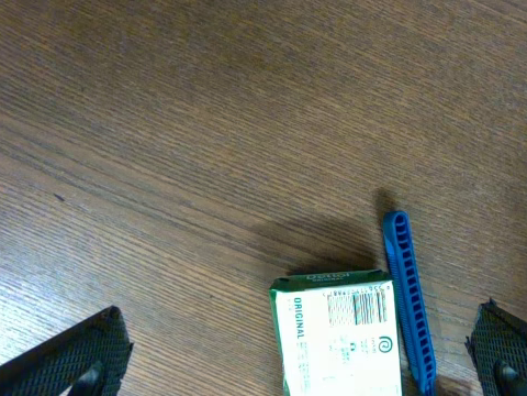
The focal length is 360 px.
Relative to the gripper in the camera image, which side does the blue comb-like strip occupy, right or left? right
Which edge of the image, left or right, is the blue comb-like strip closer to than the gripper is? right
